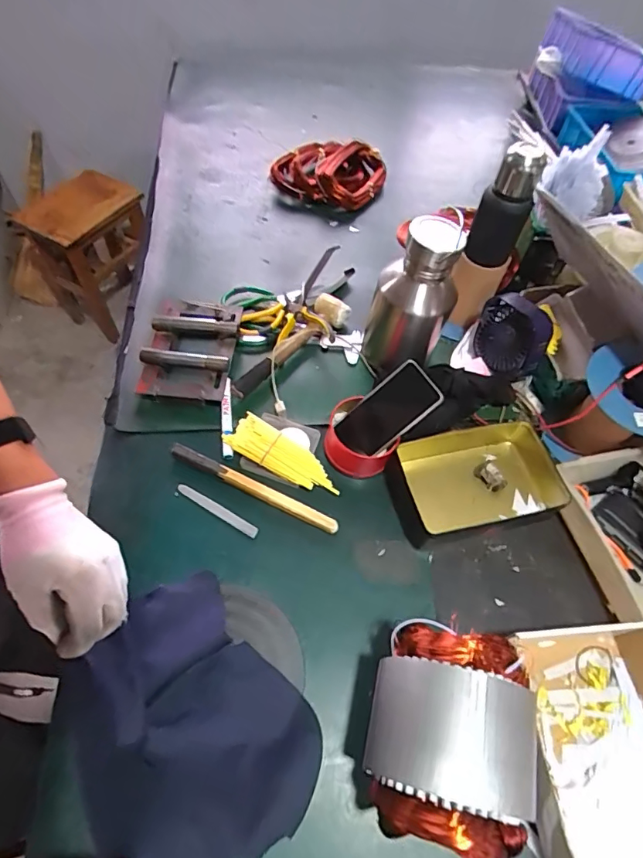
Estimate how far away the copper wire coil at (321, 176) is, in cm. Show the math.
Opposite edges: (269, 174), (386, 174)
Physical span ≈ 25.3 cm
Apparent span = 386 - 269 = 117 px
Focal length ≈ 480 px
Depth = focal length · physical span / apparent span = 480 · 25.3 / 117 = 103.8 cm
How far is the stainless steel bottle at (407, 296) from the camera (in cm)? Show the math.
Opposite edges: (436, 215), (382, 377)
Physical span ≈ 26.1 cm
Apparent span = √((436 - 382)² + (377 - 215)²) = 171 px
Depth = focal length · physical span / apparent span = 480 · 26.1 / 171 = 73.3 cm
